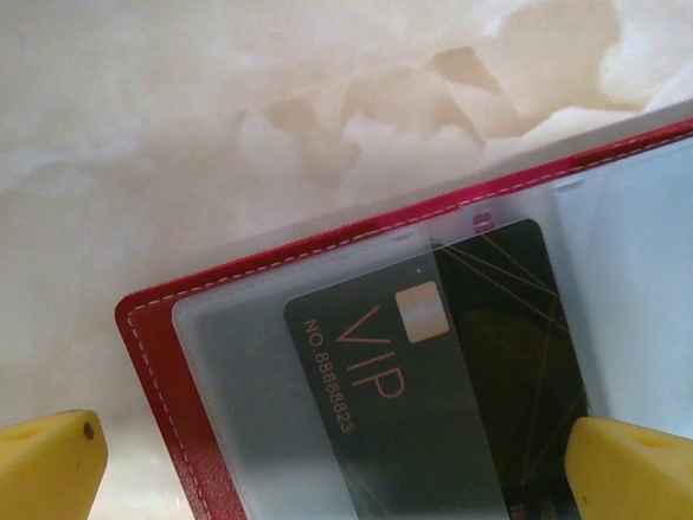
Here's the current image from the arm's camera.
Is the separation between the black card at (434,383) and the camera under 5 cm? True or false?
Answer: false
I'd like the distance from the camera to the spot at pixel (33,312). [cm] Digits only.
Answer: 10.0
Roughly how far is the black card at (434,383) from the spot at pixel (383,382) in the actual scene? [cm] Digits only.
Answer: 1.1
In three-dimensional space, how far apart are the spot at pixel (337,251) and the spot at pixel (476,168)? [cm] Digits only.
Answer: 3.5
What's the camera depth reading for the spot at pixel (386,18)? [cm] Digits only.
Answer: 9.6
